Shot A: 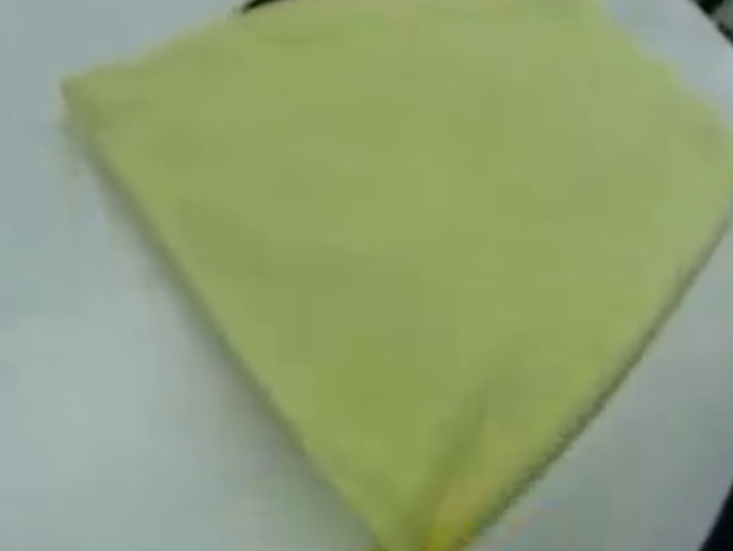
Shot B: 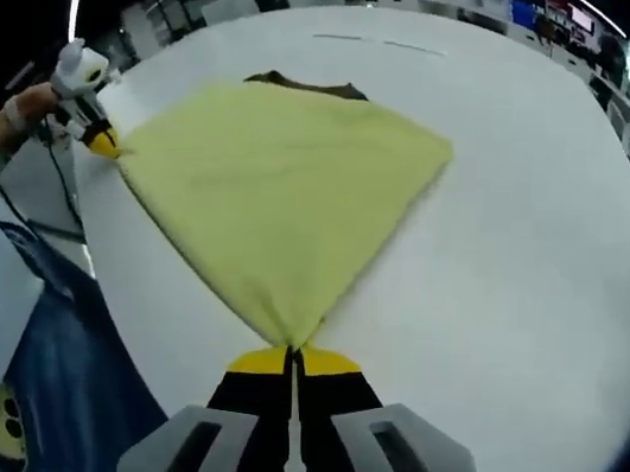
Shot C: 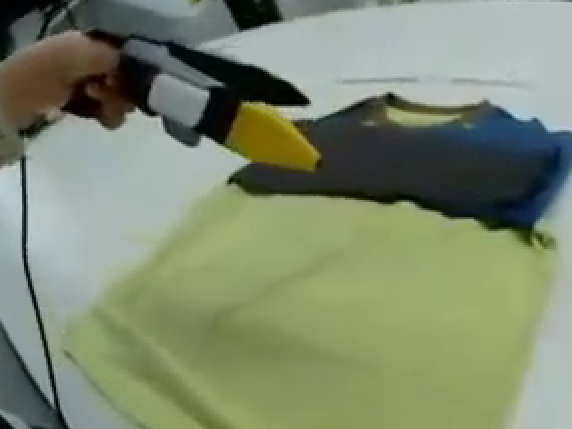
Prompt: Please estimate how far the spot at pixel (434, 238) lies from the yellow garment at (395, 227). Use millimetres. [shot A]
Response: 13

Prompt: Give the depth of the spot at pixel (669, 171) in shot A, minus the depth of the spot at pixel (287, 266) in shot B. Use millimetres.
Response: 82

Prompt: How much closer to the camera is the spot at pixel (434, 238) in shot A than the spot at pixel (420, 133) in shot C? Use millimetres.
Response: 257

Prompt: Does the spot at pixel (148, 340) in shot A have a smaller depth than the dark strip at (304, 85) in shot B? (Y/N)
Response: Y

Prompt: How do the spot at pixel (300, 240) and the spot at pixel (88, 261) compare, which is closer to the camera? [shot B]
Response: spot at pixel (300, 240)

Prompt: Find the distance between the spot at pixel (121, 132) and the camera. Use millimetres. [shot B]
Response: 348

